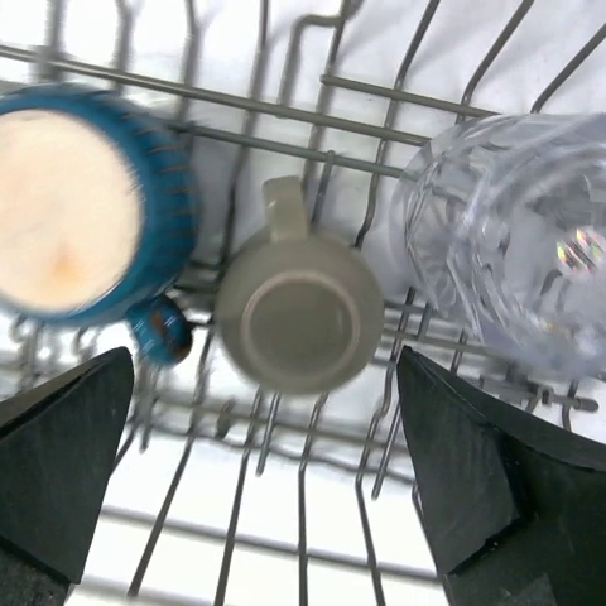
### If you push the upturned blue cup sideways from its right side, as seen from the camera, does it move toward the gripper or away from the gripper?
away from the gripper

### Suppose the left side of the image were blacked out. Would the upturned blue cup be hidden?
yes

